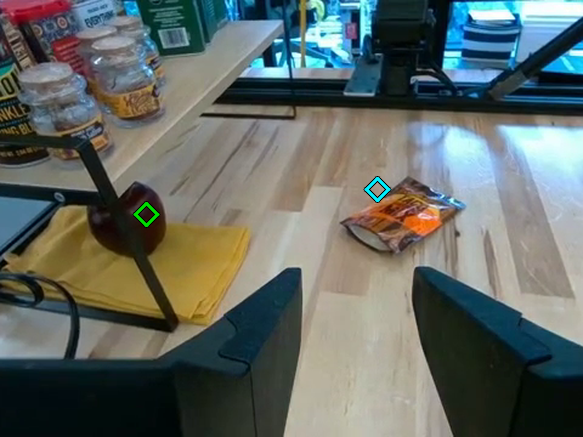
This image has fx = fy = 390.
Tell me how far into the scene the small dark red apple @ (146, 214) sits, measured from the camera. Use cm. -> about 38.2 centimeters
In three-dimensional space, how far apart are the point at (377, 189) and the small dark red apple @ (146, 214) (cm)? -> about 25.9 centimeters
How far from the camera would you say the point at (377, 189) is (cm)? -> about 47.1 centimeters
